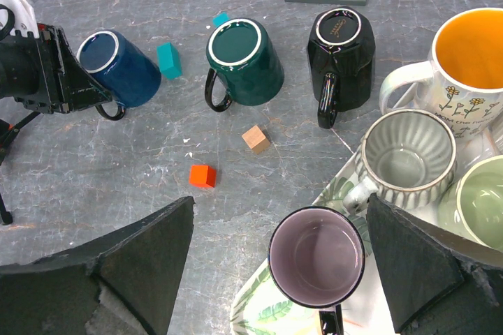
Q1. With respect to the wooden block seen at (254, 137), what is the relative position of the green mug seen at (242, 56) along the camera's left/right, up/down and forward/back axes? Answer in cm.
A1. left: 1.2 / up: 9.5 / back: 3.2

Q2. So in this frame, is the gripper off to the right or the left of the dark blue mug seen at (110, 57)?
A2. right

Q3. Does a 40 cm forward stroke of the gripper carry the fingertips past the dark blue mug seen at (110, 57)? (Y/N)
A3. Y

